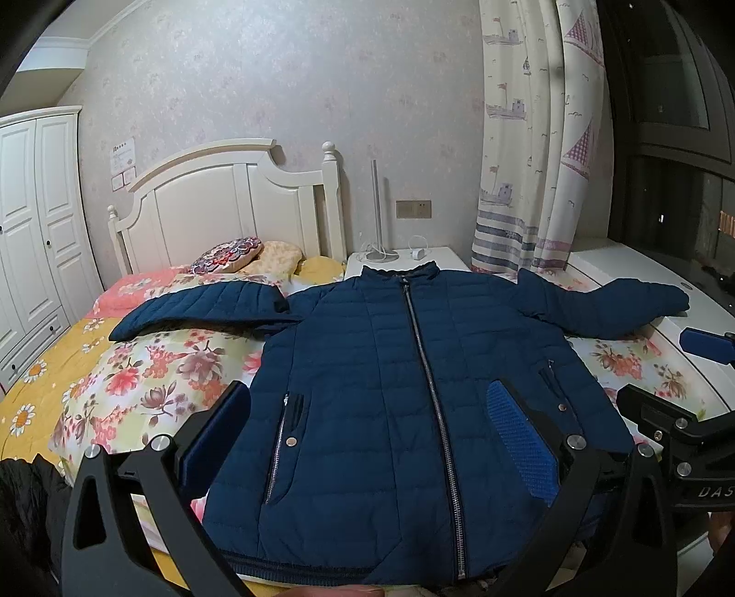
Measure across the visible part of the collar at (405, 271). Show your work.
Physical size ≈ 19.9 cm
Edges: (360, 274), (439, 269)
Apparent size = sqrt((439 - 360)^2 + (274 - 269)^2) = 79 px
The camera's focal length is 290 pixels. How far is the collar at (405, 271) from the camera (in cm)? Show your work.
Depth = focal length * physical size / apparent size = 290 * 19.9 / 79 = 73.1 cm
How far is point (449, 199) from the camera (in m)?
1.337
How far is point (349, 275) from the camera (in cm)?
120.8
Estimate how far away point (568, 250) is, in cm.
69.5
